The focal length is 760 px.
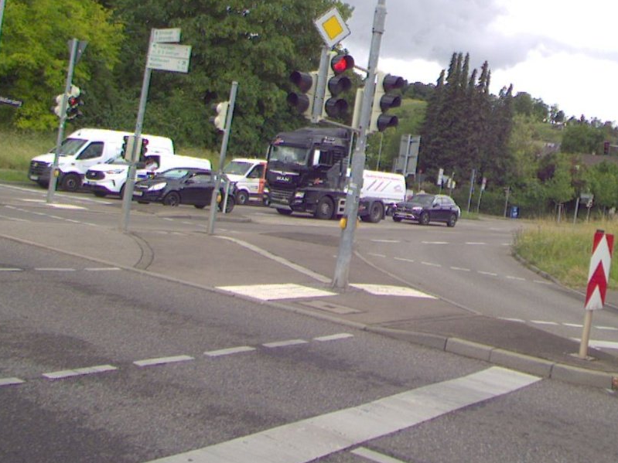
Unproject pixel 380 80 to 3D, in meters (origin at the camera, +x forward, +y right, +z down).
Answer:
(10.96, 1.06, -2.11)

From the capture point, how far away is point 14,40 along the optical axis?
161 ft

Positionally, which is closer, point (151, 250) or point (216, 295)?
point (216, 295)

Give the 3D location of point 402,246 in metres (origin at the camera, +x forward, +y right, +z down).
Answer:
(22.00, 2.74, 0.43)

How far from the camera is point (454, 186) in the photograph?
69661mm

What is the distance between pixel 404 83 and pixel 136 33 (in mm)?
53125

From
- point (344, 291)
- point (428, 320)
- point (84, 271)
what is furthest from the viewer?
point (344, 291)

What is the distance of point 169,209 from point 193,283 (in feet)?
46.1

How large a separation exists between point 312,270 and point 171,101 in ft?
143

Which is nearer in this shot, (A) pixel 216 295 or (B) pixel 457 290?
(A) pixel 216 295

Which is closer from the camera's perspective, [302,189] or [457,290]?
[457,290]

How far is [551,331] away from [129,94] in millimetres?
49017

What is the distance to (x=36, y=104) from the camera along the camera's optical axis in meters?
48.0

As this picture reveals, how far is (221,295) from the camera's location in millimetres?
9555

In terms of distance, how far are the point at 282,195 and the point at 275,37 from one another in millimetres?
27085

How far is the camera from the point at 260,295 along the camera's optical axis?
9.79m

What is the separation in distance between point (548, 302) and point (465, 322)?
19.0 ft

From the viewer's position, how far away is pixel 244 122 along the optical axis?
5565 centimetres

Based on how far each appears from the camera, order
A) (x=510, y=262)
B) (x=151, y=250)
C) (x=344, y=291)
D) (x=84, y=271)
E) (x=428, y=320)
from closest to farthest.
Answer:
(x=428, y=320), (x=84, y=271), (x=344, y=291), (x=151, y=250), (x=510, y=262)

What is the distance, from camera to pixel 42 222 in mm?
15867

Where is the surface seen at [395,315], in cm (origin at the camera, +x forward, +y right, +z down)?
(925, 107, 98)

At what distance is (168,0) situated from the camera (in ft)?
188

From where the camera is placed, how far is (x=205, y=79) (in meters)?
54.3
